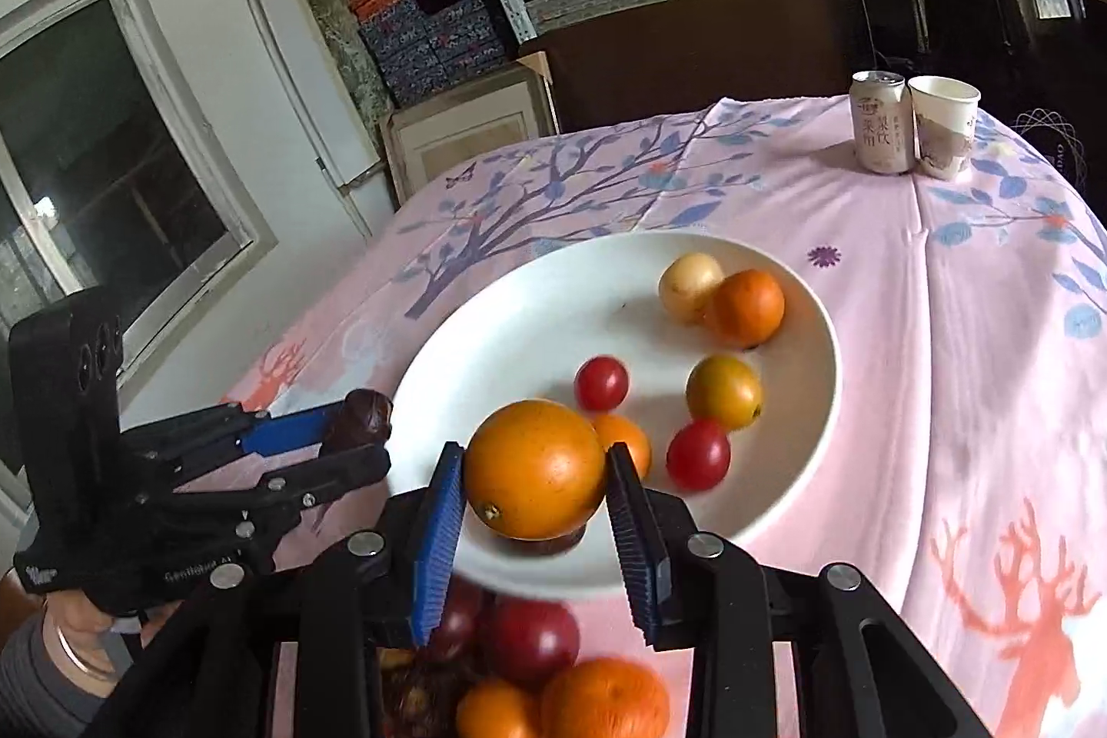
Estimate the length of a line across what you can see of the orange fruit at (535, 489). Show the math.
Physical size ≈ 3.6 cm
Opposite edges: (535, 400), (535, 540)
Apparent size = 540 − 400 = 140 px
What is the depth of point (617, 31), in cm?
103.5
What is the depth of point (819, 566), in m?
0.155
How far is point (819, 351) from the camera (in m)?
0.205
